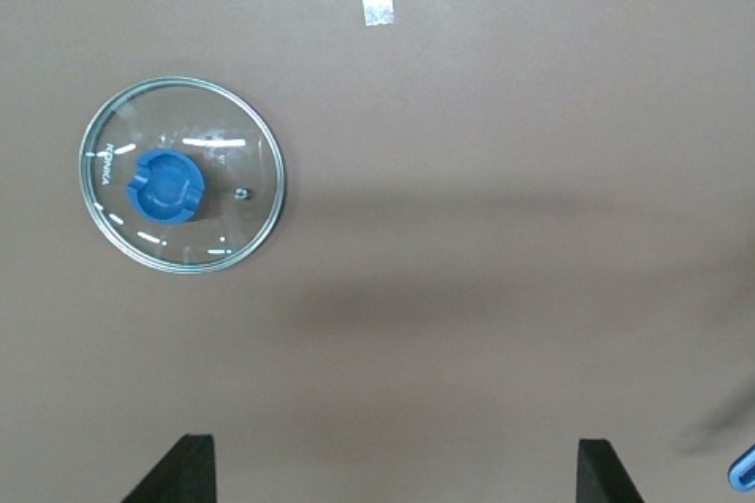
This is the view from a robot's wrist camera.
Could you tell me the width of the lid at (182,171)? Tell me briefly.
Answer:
The width of the lid at (182,171) is 176 mm.
